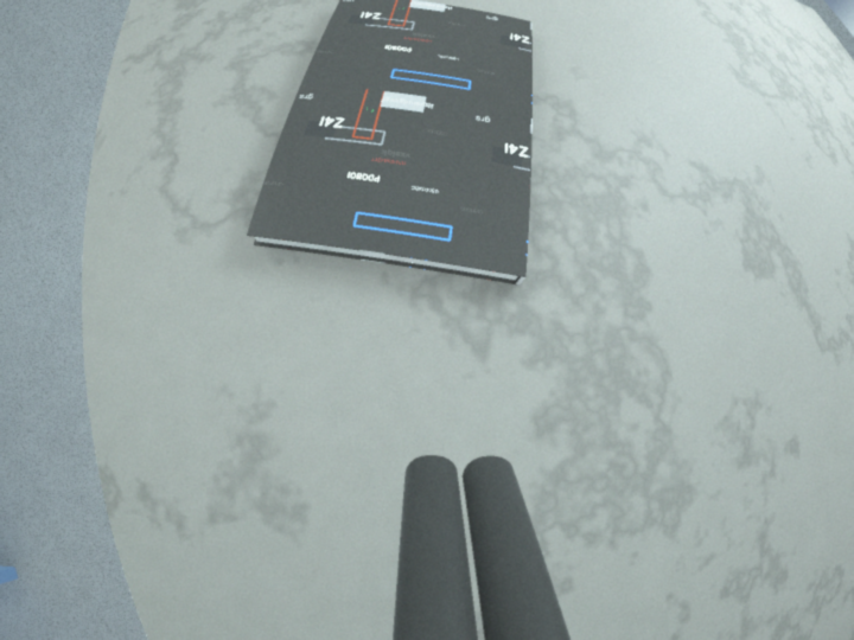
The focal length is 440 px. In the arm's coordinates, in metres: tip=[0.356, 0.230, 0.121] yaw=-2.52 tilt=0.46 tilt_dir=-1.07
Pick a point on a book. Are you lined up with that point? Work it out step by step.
Book: pixel (408, 142)
Spot straight below the gripper: (429, 453)
Error right in the picture ~ -0.016 m
Error up in the picture ~ 0.143 m
Picture right, in the arm's axes = (cos(yaw), sin(yaw)) = (cos(-2.52), sin(-2.52)) = (-0.813, -0.582)
Picture up, in the arm's axes = (-sin(yaw), cos(yaw)) = (0.582, -0.813)
Move = error right * picture right + error up * picture up = -0.016 * (-0.813, -0.582) + 0.143 * (0.582, -0.813) = (0.096, -0.107) m
Target = tip + move = (0.356, 0.230) + (0.096, -0.107) = (0.452, 0.123) m
Distance to move = sqrt(0.096**2 + (-0.107)**2) = 0.144 m
Lined up (within 0.02 m)? 0.144 >= 0.02, so no
